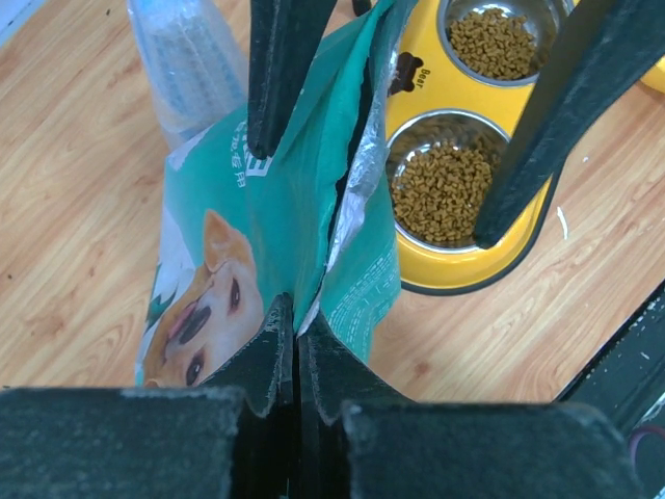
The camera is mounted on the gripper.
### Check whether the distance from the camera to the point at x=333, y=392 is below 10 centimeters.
yes

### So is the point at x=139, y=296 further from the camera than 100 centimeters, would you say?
no

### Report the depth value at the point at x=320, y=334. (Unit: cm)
11 centimeters

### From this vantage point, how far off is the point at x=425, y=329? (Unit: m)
0.47 meters

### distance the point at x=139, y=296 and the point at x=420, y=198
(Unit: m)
0.31 meters

